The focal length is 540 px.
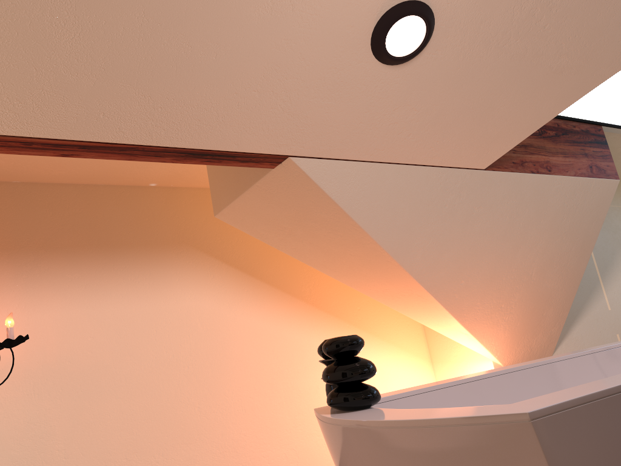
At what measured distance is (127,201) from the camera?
10.00ft

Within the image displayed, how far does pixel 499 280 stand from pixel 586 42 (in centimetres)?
130

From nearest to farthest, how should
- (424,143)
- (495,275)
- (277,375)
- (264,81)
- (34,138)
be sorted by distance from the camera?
(34,138) < (264,81) < (424,143) < (495,275) < (277,375)

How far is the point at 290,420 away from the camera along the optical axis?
320cm

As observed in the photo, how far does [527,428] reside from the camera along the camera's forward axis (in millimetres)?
1026

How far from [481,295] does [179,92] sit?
2033 millimetres

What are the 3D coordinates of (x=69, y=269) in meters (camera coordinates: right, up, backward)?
(-1.25, -0.08, -2.79)

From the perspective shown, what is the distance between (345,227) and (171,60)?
1084 millimetres

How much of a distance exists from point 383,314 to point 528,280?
1004mm

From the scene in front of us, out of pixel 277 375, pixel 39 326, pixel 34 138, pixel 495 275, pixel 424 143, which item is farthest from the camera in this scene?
pixel 277 375

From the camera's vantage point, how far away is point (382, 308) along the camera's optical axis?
3751 millimetres

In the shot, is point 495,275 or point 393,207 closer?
point 393,207

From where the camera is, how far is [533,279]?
10.5 feet

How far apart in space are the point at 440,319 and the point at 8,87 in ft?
7.71

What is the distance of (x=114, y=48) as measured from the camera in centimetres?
149

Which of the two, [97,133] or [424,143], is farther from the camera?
[424,143]

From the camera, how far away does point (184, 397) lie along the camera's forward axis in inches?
115

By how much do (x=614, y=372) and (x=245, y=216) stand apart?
180 centimetres

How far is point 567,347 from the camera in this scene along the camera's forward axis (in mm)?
3794

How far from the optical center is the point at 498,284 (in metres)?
3.03

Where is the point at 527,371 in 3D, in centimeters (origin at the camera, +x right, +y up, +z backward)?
(84, -45, -208)

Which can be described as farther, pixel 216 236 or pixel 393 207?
pixel 216 236

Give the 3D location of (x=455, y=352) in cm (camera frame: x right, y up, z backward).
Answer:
(98, -66, -365)
